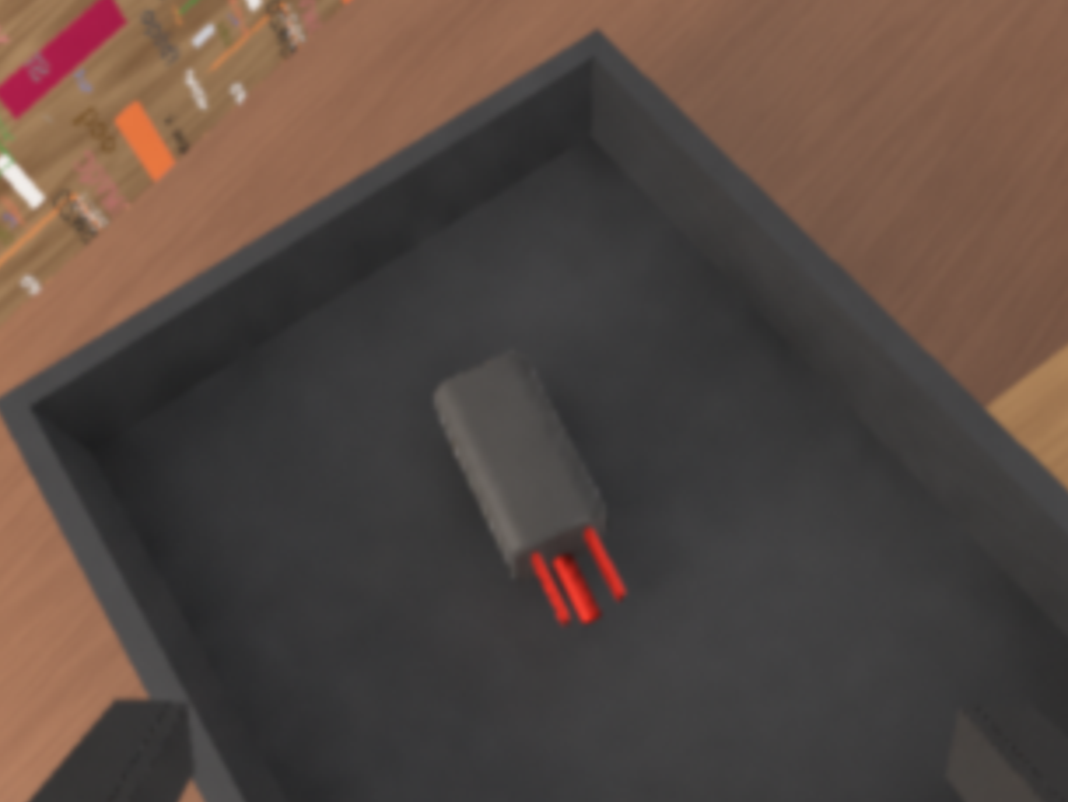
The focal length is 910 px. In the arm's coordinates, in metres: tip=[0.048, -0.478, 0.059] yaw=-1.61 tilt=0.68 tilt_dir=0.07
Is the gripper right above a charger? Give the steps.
Charger: at (526, 478)
Going straight down, the gripper lands at: (572, 772)
Gap right in the image ~ -0.007 m
Gap up in the image ~ 0.059 m
Image right, in the arm's axes = (cos(yaw), sin(yaw)) = (cos(-1.61), sin(-1.61)) = (-0.039, -0.999)
Image up, in the arm's axes = (-sin(yaw), cos(yaw)) = (0.999, -0.039)
Move = gap right * image right + gap up * image up = -0.007 * (-0.039, -0.999) + 0.059 * (0.999, -0.039) = (0.059, 0.005) m
New position = tip + move = (0.048, -0.478) + (0.059, 0.005) = (0.107, -0.473) m
Distance to move = sqrt(0.059**2 + 0.005**2) = 0.059 m
Lined up (within 0.02 m)? 0.059 >= 0.02, so no
